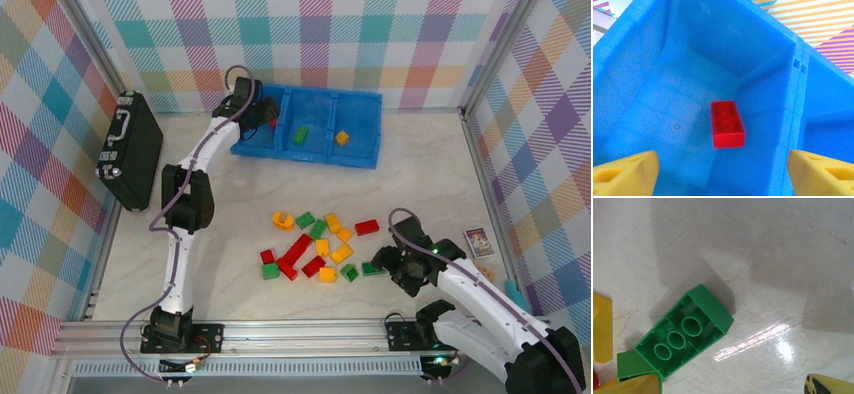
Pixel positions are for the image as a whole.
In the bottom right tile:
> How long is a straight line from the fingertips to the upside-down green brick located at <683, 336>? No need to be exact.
4cm
